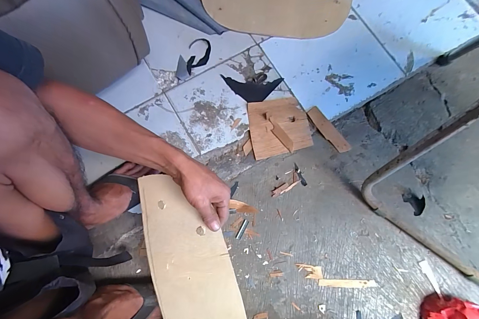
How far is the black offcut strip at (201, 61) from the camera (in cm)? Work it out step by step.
Opposite edges: (197, 39), (190, 75)
True span ≈ 10.4 cm
Apparent span = √((197 - 190)² + (75 - 39)²) = 37 px
Focal length ≈ 230 px
Depth = focal length × true span / apparent span = 230 × 10.4 / 37 = 64.6 cm
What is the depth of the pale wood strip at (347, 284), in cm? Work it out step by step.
Opposite edges: (317, 283), (377, 284)
True span ≈ 13.8 cm
Apparent span = √((377 - 317)² + (284 - 283)²) = 60 px
Depth = focal length × true span / apparent span = 230 × 13.8 / 60 = 52.9 cm
